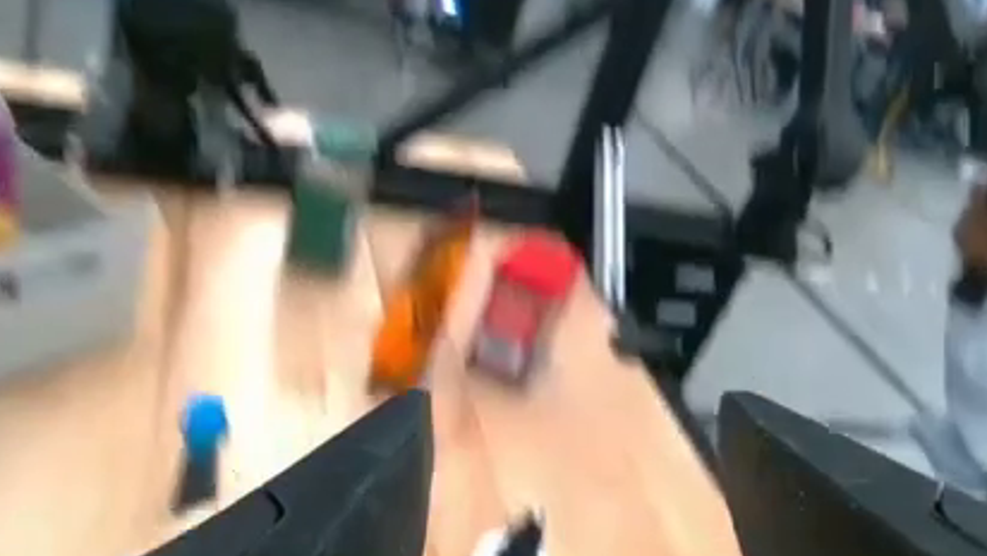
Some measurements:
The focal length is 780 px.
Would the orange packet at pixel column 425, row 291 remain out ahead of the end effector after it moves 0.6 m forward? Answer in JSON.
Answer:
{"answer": false}
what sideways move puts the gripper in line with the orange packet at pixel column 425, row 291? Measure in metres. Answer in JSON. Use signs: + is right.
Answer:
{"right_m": -0.06}
